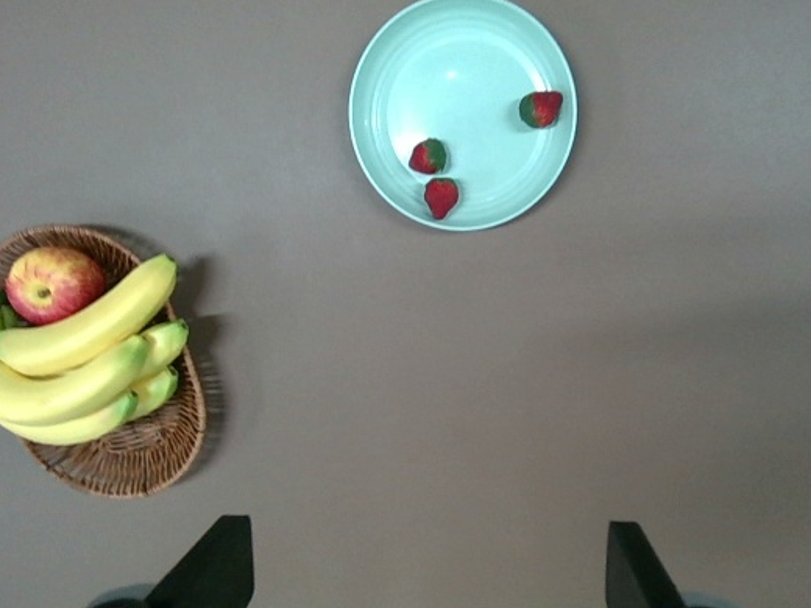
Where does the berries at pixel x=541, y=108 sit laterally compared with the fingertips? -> 7.2 centimeters to the right or so.
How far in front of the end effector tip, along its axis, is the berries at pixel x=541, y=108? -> Roughly 36.8 centimeters ahead of the tips.
